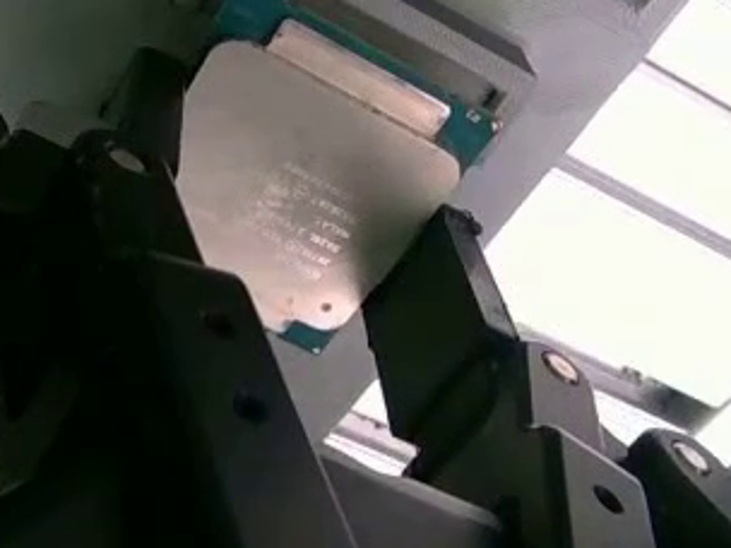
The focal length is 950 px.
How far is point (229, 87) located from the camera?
0.432 ft

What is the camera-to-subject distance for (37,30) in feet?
0.499

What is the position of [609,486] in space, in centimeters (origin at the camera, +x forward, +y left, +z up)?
(10.0, -2.4, -2.1)

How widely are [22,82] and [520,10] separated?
0.084 metres

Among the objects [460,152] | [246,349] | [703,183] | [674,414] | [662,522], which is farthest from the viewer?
[674,414]

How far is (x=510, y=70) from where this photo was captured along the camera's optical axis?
0.498 feet

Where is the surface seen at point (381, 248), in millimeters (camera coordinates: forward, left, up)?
(150, -2, 4)

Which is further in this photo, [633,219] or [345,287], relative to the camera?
[633,219]

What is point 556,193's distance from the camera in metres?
0.186

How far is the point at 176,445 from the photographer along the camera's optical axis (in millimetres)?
72

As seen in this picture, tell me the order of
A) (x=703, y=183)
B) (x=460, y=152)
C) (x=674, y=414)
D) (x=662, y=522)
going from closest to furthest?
(x=662, y=522)
(x=460, y=152)
(x=703, y=183)
(x=674, y=414)

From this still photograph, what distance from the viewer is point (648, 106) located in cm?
17.8

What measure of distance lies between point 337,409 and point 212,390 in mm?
131

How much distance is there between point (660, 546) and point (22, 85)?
0.120 m

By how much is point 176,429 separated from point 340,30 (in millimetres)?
78

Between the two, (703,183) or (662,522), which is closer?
(662,522)

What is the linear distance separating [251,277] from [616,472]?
0.219 feet

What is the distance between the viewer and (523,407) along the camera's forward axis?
113 millimetres

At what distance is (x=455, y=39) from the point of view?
148mm

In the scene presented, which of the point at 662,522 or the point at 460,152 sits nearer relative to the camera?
the point at 662,522

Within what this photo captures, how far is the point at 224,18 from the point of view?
12.9cm

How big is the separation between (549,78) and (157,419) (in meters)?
0.110

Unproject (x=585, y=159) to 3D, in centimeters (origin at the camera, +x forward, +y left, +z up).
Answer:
(18.3, -4.0, 2.1)
